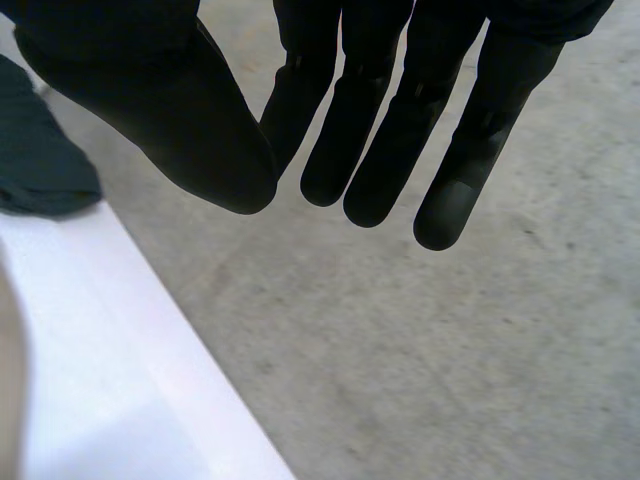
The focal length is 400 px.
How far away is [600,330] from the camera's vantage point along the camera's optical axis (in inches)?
23.30

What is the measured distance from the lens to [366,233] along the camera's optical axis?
2.261 feet

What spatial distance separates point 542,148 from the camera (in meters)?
0.634

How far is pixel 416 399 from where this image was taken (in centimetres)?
64.5

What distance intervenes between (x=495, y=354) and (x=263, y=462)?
411 millimetres

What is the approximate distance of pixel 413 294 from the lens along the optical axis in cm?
66.1

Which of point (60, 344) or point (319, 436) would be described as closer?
point (60, 344)

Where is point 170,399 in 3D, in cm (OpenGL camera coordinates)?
(-20.7, -23.1, -55.6)

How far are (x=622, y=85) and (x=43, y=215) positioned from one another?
0.928 meters

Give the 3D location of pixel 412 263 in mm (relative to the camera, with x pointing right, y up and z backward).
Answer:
(162, -45, -666)

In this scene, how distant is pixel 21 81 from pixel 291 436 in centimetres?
80.0

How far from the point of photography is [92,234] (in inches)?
27.11

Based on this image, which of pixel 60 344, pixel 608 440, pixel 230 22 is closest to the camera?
pixel 60 344

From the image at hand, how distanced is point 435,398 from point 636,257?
0.375 meters

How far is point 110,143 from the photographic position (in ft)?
2.731

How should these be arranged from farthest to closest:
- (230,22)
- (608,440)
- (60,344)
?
(230,22), (608,440), (60,344)

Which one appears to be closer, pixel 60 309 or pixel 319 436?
pixel 60 309

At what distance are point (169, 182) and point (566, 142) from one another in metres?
0.716

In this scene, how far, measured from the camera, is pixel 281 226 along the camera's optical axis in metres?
0.726

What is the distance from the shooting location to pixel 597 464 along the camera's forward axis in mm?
578

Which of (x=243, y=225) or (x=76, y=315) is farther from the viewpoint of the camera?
(x=243, y=225)

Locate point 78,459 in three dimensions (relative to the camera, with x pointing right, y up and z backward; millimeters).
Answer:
(-237, -222, -388)

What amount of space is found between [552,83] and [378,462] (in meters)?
0.688
